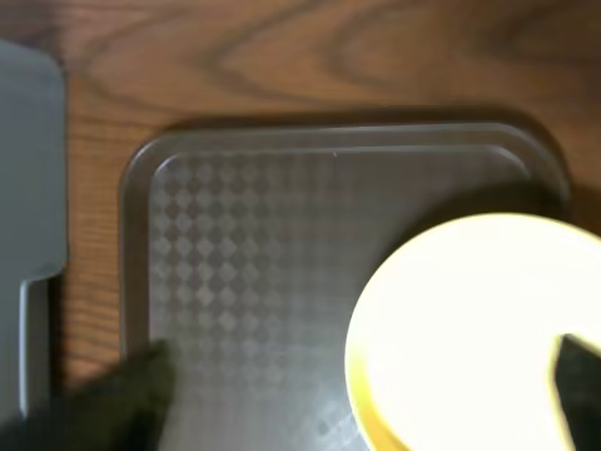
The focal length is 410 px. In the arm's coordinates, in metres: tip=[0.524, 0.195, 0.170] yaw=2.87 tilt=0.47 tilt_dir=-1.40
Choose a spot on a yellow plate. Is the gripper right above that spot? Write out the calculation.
Yellow plate: pixel (502, 281)
Going straight down, the gripper lands at: (412, 278)
Gap right in the image ≈ 0.055 m
Gap up in the image ≈ 0.001 m
Image right, in the arm's axes = (cos(yaw), sin(yaw)) = (cos(2.87), sin(2.87)) = (-0.963, 0.268)
Image up, in the arm's axes = (-sin(yaw), cos(yaw)) = (-0.268, -0.963)
Move = gap right * image right + gap up * image up = 0.055 * (-0.963, 0.268) + 0.001 * (-0.268, -0.963) = (-0.053, 0.014) m
Goal = tip + move = (0.524, 0.195) + (-0.053, 0.014) = (0.471, 0.209) m
Distance to move = sqrt((-0.053)^2 + 0.014^2) = 0.055 m
Lined up (within 0.02 m)? 0.055 >= 0.02, so no
